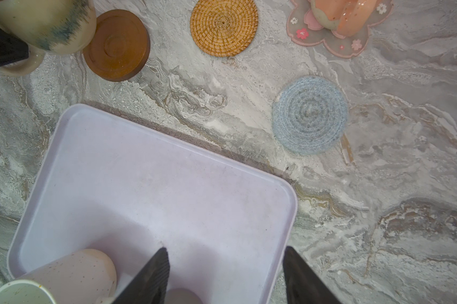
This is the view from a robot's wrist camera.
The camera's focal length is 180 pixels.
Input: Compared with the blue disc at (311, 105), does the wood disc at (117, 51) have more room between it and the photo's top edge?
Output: No.
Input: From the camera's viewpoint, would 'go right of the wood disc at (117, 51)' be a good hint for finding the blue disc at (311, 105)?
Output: Yes.
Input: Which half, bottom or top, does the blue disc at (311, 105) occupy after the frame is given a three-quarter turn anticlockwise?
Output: Bottom.
